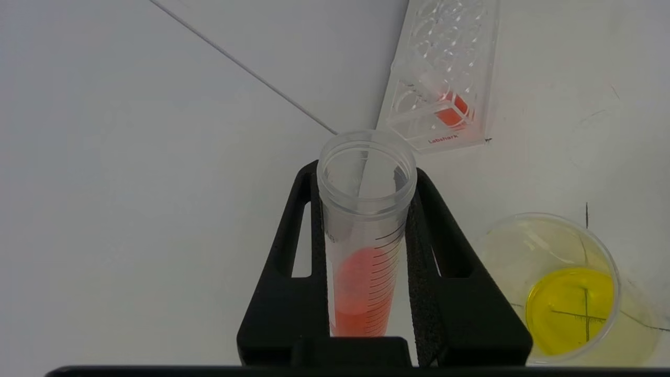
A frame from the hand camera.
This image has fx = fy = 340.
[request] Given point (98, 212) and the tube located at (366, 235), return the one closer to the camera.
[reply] I'd say the tube located at (366, 235).
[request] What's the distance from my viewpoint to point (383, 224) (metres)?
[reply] Somewhere near 0.109 metres.
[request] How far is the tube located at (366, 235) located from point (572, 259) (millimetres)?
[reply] Roughly 260 millimetres.
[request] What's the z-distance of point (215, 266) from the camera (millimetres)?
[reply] I'd estimate 352 millimetres.
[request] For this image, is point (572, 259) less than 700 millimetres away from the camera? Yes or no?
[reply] Yes.
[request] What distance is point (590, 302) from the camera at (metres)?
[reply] 0.260 metres from the camera.
